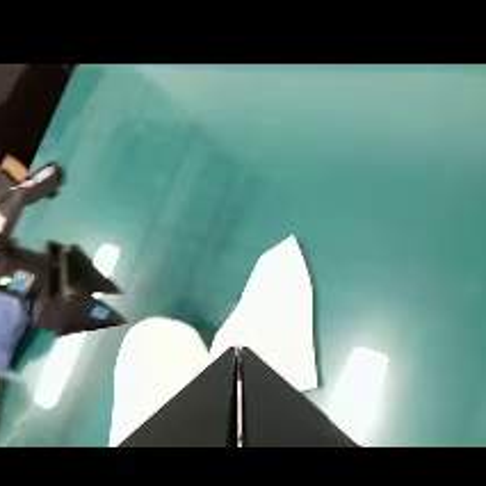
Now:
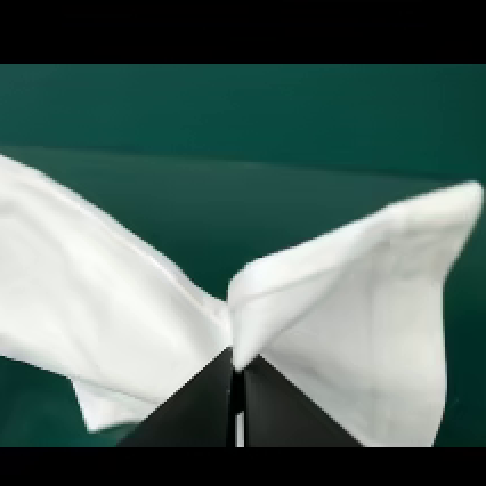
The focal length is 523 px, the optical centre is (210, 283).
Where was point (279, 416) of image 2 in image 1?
on the gripper
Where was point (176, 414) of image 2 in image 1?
on the gripper
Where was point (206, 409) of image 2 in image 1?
on the gripper
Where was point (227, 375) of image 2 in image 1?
on the gripper
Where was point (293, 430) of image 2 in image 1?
on the gripper
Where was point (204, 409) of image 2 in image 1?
on the gripper
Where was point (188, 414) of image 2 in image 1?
on the gripper
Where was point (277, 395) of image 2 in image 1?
on the gripper
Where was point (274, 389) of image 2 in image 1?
on the gripper
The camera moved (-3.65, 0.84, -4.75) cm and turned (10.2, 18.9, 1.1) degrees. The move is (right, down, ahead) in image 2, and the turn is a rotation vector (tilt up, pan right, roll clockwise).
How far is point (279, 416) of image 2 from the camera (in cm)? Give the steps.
Same point in image 1: it moves with the camera, so can't triangulate
Depth ≈ 11.5 cm
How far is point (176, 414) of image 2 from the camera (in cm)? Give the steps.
Same point in image 1: it moves with the camera, so can't triangulate
Depth ≈ 11.7 cm
